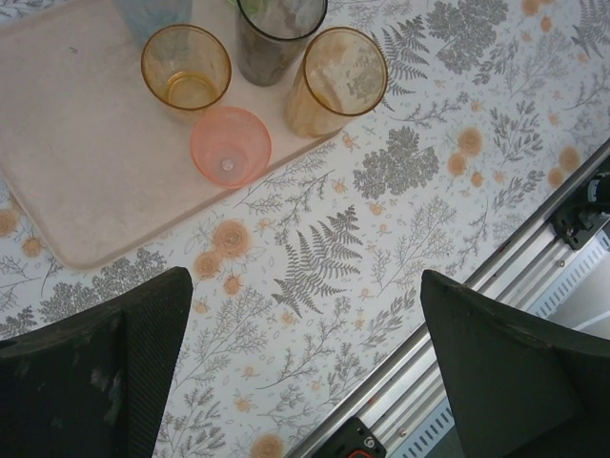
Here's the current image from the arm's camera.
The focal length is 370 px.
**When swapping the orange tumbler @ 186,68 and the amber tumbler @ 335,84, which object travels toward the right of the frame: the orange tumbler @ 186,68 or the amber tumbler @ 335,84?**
The orange tumbler

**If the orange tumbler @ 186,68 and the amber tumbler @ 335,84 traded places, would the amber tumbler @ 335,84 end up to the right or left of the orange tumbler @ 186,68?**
Left

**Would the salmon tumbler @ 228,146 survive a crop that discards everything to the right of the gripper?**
Yes

